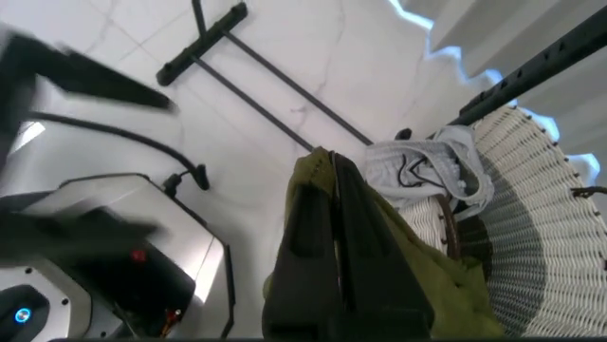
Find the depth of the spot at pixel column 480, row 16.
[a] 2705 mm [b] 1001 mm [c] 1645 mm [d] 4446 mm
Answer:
b
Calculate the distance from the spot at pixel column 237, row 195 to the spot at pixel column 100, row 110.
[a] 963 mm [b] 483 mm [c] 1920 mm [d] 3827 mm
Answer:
b
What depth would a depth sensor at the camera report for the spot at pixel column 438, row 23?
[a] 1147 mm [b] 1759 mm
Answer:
a
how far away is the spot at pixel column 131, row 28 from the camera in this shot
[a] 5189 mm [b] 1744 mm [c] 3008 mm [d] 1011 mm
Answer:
d
